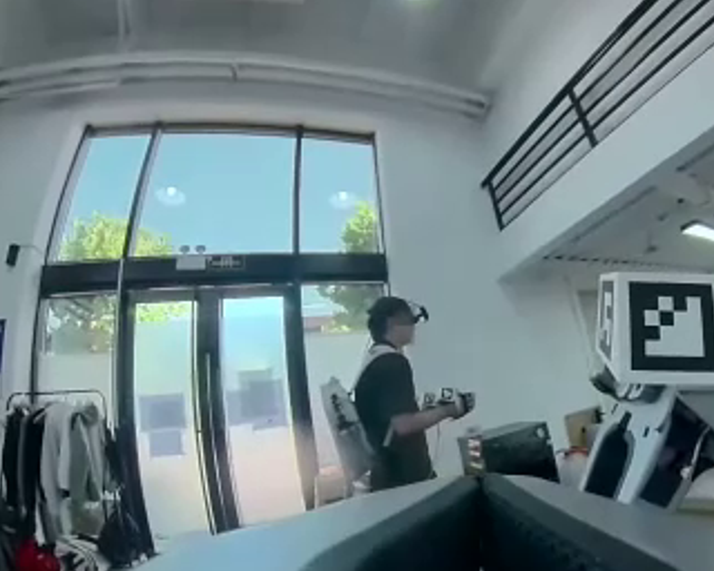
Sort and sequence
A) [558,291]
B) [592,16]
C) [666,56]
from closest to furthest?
1. [666,56]
2. [592,16]
3. [558,291]

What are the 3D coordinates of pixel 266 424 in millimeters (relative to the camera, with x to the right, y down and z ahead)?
(-904, 1287, 3188)

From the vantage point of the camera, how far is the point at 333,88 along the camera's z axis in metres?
4.235

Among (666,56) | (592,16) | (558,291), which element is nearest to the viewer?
(666,56)

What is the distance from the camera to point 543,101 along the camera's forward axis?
3.215 meters

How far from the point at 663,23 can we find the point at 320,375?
4.476 m

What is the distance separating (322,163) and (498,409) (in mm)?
3661

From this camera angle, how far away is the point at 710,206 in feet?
7.415

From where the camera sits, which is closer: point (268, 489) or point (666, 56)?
point (666, 56)

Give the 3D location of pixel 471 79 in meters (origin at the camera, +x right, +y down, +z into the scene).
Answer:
(1.460, -3.046, 4.350)

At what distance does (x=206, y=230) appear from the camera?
12.541ft

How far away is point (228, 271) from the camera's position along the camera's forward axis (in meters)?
3.610

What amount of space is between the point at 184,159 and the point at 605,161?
4545 millimetres

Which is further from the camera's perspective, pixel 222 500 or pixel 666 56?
pixel 222 500

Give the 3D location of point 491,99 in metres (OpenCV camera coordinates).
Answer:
(1.760, -2.751, 4.310)

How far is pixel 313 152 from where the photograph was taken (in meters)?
4.419

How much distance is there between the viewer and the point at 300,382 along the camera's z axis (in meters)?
3.360

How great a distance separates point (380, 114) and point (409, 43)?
115.6 centimetres

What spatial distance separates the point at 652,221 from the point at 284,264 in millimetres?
4246

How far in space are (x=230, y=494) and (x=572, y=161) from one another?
455.2 cm

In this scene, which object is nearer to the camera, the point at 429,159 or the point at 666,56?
the point at 666,56

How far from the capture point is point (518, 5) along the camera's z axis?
3202mm

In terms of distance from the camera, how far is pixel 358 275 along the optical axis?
3793 millimetres
